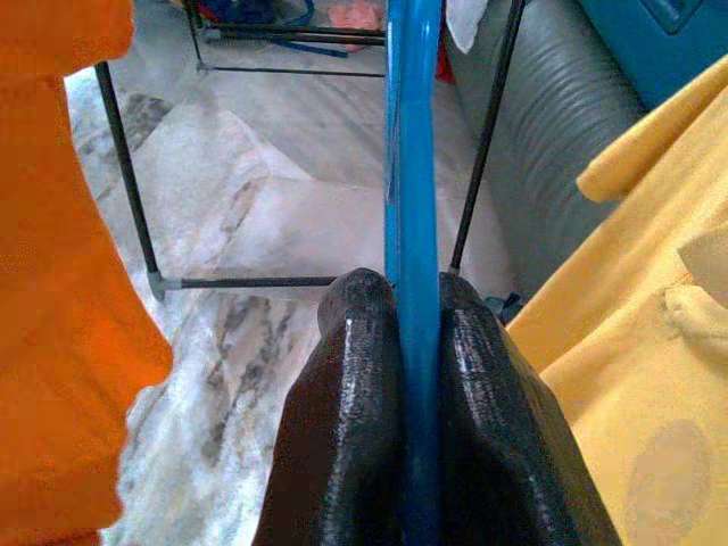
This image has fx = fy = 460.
how far apart the spot at pixel (x=411, y=146) and the spot at pixel (x=695, y=30)
(in cm)
about 59.3 centimetres
how far apart the spot at pixel (x=185, y=255) and the spot at pixel (x=236, y=204)
(in cm)
about 15.2 centimetres
how far apart the spot at pixel (x=241, y=127) and the spot at pixel (x=230, y=488)
(in cm)
about 76.8 centimetres
